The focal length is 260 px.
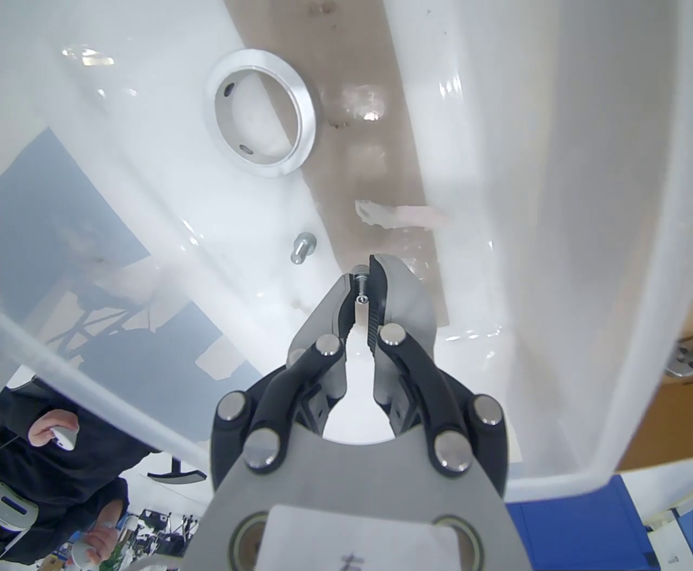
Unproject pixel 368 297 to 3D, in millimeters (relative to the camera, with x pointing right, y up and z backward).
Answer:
(6, -11, -123)

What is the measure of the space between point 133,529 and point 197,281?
6331 mm

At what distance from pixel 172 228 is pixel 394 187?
0.459 ft

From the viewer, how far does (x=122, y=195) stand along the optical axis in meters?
0.145

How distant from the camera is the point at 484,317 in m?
0.189

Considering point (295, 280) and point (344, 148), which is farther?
point (295, 280)

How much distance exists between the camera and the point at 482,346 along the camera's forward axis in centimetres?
20.7

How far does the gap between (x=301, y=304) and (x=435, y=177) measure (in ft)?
0.402

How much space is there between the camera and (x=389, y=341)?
0.087m

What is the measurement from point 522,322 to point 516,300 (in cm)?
1.9

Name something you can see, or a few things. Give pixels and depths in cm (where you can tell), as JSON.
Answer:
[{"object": "silver metal ring", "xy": [261, 111]}, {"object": "clear plastic bin", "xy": [622, 269]}, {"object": "small metal bolt", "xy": [360, 297], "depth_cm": 12.5}]

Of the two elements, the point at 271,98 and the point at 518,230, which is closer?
the point at 271,98

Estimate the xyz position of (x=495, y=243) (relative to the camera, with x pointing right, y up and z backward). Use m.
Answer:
(0.080, 0.018, -0.152)

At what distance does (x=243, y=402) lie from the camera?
0.071m

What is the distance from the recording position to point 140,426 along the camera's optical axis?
0.356 ft

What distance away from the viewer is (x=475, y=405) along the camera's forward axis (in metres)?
0.071

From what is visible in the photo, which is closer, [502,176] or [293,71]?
[293,71]

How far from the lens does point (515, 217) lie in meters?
0.140
